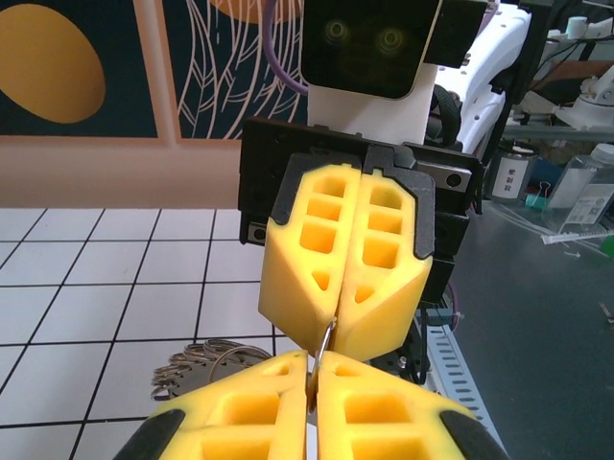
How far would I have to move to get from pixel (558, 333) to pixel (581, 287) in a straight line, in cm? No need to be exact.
13 centimetres
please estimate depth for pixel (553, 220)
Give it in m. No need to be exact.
0.73 metres
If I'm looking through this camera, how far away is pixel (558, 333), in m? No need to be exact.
0.52 metres
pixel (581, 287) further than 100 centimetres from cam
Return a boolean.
false
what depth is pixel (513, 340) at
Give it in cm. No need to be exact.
51 centimetres
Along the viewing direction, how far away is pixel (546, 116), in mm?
1174 millimetres
